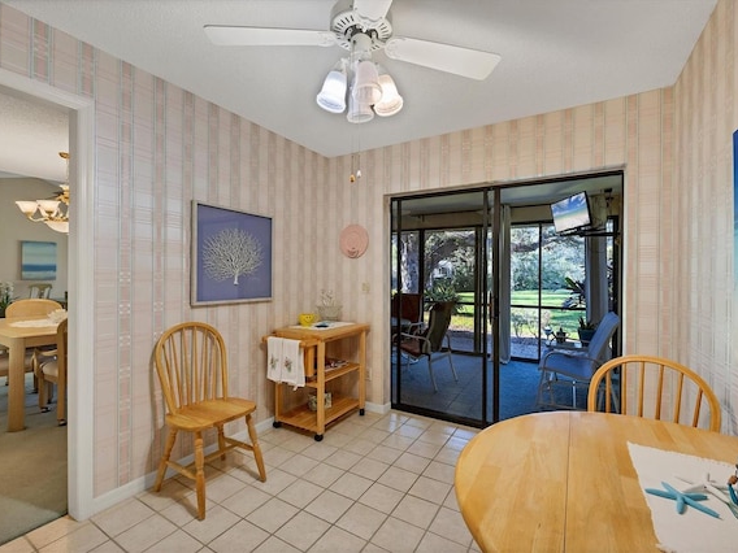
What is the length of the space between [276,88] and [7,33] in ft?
4.03

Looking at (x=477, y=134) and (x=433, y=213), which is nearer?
(x=477, y=134)

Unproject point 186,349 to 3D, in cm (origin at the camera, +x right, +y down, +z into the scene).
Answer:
(-119, 48, 219)

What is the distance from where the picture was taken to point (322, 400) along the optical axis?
2635 millimetres

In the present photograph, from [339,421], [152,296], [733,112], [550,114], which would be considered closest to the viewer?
[733,112]

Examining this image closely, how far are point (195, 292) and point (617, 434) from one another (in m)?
2.35

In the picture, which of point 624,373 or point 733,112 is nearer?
point 733,112

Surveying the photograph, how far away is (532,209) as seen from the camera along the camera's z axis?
10.4 ft

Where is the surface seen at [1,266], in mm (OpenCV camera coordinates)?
(-6971, -185, 6371)

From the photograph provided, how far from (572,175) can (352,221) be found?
1861mm

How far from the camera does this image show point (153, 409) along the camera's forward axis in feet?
6.72

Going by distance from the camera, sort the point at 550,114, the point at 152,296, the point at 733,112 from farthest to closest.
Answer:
the point at 550,114 > the point at 152,296 > the point at 733,112

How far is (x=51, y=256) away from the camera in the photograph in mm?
6852

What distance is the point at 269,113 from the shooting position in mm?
2517

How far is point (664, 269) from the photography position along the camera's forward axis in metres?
2.13

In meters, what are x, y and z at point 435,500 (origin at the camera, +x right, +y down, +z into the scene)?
(0.38, 1.29, 1.93)

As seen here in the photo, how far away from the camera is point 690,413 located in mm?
1785

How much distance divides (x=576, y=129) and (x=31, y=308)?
19.0 ft

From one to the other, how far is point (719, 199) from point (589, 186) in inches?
49.8

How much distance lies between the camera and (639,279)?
2208 millimetres

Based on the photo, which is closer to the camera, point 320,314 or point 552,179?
point 552,179

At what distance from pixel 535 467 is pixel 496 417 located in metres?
2.11

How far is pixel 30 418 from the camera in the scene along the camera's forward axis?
9.54 feet
